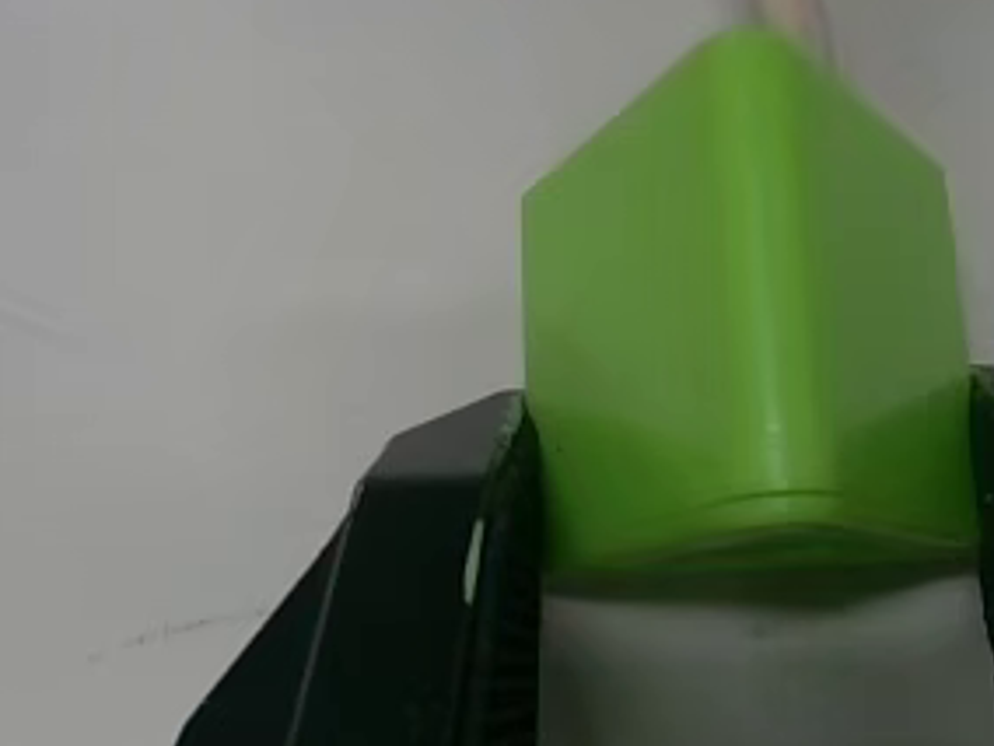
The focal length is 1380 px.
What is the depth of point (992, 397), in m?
0.09
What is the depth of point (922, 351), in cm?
9.0
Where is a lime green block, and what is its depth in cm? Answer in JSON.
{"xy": [747, 313], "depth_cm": 8.2}
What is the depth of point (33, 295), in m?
0.12
